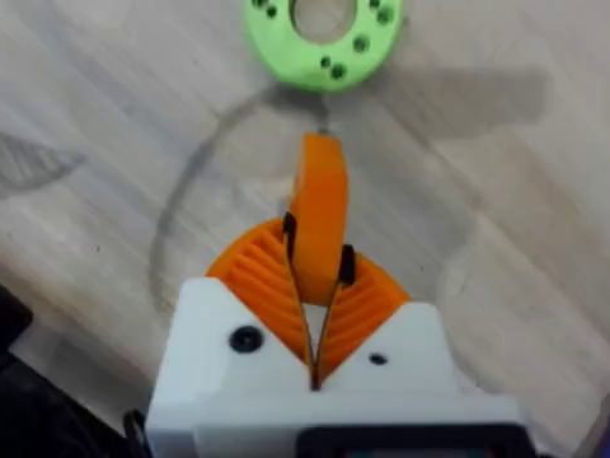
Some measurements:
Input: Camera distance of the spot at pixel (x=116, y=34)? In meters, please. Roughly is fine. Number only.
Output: 0.28
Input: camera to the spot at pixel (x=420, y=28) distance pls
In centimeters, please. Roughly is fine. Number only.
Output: 27
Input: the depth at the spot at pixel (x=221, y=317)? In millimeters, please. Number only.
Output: 148
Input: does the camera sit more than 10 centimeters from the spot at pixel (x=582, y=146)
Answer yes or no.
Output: Yes.
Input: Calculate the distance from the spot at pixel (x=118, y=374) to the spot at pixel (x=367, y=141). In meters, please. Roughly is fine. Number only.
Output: 0.25
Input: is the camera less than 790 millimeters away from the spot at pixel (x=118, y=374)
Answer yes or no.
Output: Yes.
